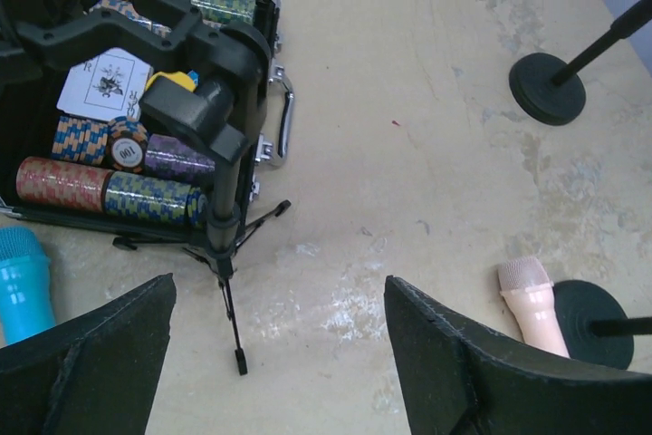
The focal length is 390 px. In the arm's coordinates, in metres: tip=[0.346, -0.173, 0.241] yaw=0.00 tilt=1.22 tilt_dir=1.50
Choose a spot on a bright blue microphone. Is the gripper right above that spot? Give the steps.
Bright blue microphone: pixel (10, 257)
Going straight down, the gripper lands at: (242, 336)
Gap right in the image ≈ -0.184 m
Gap up in the image ≈ 0.050 m
Image right, in the arm's axes = (cos(yaw), sin(yaw)) = (cos(0.00), sin(0.00)) = (1.000, 0.000)
Image up, in the arm's axes = (-sin(yaw), cos(yaw)) = (0.000, 1.000)
Move = gap right * image right + gap up * image up = -0.184 * (1.000, 0.000) + 0.050 * (0.000, 1.000) = (-0.184, 0.050) m
New position = tip + move = (0.346, -0.173) + (-0.184, 0.050) = (0.162, -0.123) m
Length of the move = sqrt((-0.184)^2 + 0.050^2) = 0.191 m
Lined up (within 0.02 m)? 0.191 >= 0.02, so no
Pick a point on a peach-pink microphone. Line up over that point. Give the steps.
Peach-pink microphone: pixel (524, 280)
Going straight down, the gripper lands at: (242, 336)
Gap right in the image ≈ 0.274 m
Gap up in the image ≈ 0.055 m
Image right, in the arm's axes = (cos(yaw), sin(yaw)) = (cos(0.00), sin(0.00)) = (1.000, 0.000)
Image up, in the arm's axes = (-sin(yaw), cos(yaw)) = (0.000, 1.000)
Move = gap right * image right + gap up * image up = 0.274 * (1.000, 0.000) + 0.055 * (0.000, 1.000) = (0.274, 0.055) m
New position = tip + move = (0.346, -0.173) + (0.274, 0.055) = (0.620, -0.118) m
Length of the move = sqrt(0.274^2 + 0.055^2) = 0.279 m
Already lined up (within 0.02 m)? 0.279 >= 0.02, so no
